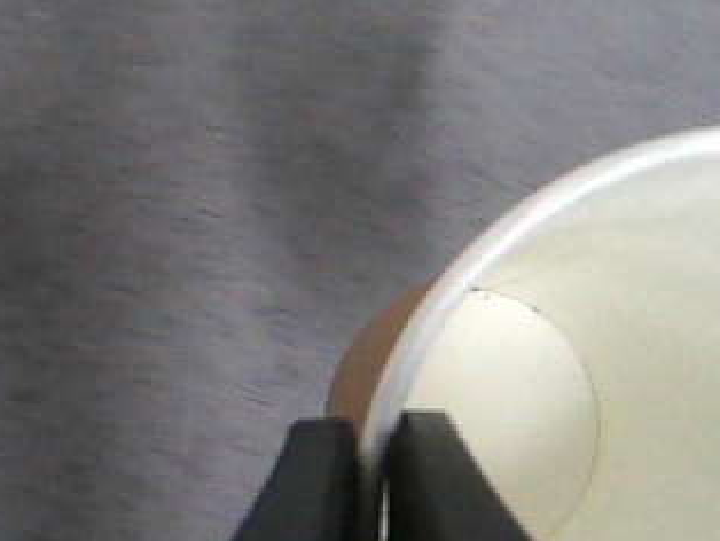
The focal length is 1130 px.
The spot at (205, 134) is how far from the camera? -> The depth is 38.4 cm.
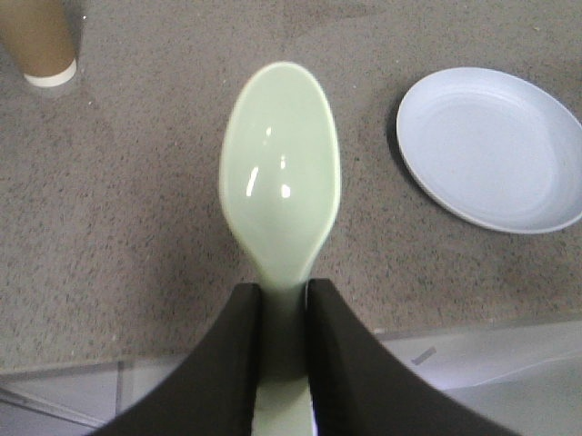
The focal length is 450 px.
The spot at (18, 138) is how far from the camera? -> The depth is 48.3 cm.
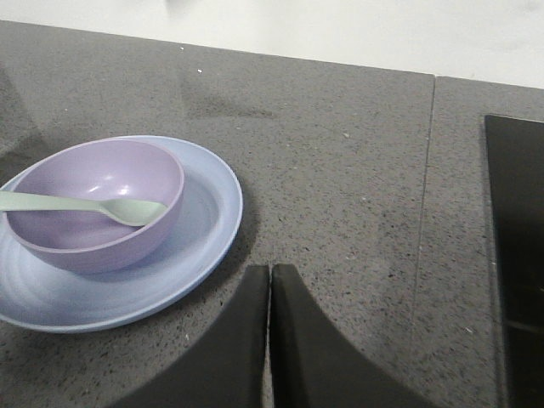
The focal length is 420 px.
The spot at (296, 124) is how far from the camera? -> The depth is 51.6 cm.
